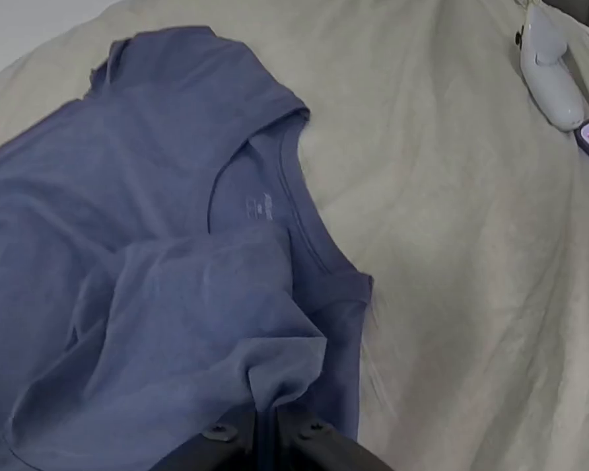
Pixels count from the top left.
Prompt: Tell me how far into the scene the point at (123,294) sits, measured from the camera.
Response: Maybe 8in.

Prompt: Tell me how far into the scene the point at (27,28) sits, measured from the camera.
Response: Maybe 33in.

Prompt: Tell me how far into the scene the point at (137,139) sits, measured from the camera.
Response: Maybe 13in.

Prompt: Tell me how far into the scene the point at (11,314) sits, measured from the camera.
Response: Maybe 10in.

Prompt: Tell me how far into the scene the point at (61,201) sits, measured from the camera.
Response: Maybe 12in.

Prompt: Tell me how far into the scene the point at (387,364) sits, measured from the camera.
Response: Maybe 7in.

